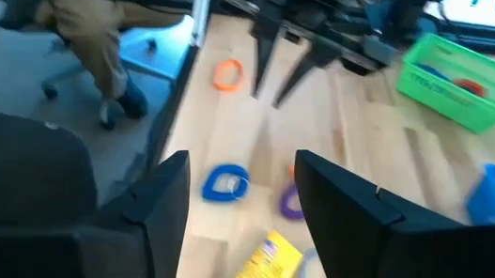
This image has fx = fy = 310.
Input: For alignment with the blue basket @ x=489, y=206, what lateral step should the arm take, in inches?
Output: Something like 10.5 inches to the right.
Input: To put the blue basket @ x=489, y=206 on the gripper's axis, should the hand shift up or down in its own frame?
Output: Move down.
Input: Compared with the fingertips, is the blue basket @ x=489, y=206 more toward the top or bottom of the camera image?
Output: The blue basket @ x=489, y=206 is closer to the bottom edge than the fingertips.
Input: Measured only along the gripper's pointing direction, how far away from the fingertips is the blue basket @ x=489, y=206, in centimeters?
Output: 15.9 centimeters.
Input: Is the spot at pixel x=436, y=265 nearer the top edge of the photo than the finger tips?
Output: No.
